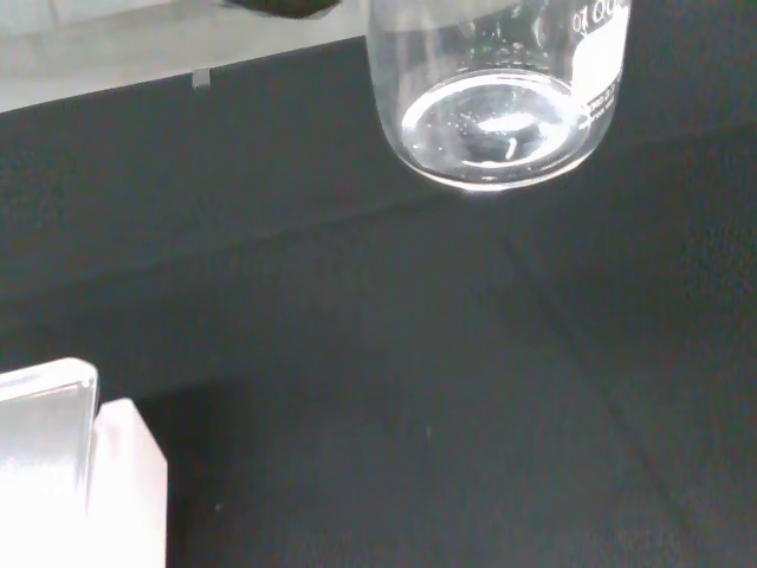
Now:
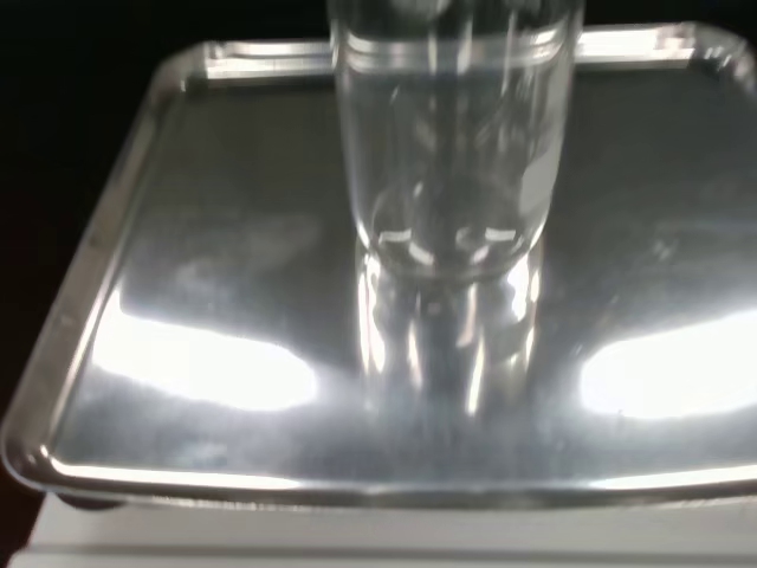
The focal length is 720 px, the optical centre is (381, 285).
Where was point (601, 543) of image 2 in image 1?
out of view
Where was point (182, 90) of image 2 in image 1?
out of view
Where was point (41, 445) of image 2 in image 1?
out of view
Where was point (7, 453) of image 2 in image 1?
out of view
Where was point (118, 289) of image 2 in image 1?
out of view
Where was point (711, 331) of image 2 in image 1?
out of view
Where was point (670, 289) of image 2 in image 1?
out of view
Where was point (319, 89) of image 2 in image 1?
out of view
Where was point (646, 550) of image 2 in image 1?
out of view
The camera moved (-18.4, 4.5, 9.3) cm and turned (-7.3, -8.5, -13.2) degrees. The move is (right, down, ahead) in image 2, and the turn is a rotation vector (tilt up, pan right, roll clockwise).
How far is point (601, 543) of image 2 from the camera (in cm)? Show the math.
Match in image 1: out of view, so can't triangulate
Estimated depth ~ 13.7 cm
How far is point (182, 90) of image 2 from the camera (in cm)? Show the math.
Match in image 1: out of view, so can't triangulate
Estimated depth ~ 24.3 cm
